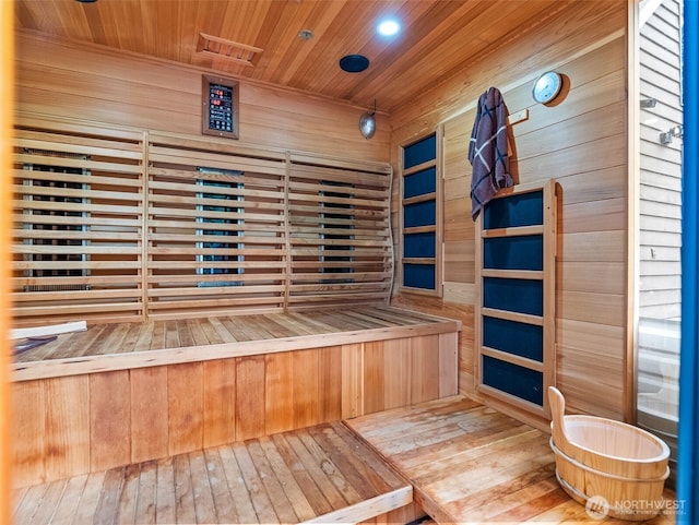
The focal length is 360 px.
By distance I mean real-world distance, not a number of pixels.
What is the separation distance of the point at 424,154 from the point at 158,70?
183cm

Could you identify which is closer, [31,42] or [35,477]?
[35,477]

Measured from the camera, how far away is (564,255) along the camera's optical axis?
1659 millimetres

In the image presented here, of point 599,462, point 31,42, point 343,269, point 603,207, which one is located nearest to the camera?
point 599,462

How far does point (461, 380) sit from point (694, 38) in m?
1.95

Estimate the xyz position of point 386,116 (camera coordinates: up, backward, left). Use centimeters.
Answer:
(122, -300, -31)

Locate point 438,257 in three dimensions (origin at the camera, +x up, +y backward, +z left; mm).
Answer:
(37, -2424, -600)

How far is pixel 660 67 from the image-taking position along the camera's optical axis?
147 centimetres

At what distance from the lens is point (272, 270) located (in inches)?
104

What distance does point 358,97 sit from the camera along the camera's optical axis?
109 inches

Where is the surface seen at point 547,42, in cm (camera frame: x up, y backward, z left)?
(107, -175, -96)

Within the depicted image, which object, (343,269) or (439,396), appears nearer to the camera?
(439,396)

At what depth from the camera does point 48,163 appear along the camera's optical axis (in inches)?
76.8

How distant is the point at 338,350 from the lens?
1908 millimetres

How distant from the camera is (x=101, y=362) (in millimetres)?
1446

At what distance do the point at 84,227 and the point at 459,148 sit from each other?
2.30 metres

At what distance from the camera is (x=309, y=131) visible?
271cm

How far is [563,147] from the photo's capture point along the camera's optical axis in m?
1.67

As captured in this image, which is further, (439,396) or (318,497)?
(439,396)

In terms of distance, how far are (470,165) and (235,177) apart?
153 cm

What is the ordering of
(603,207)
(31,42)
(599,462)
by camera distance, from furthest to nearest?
(31,42), (603,207), (599,462)

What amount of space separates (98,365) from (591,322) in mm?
2062

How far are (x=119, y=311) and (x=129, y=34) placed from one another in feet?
5.13
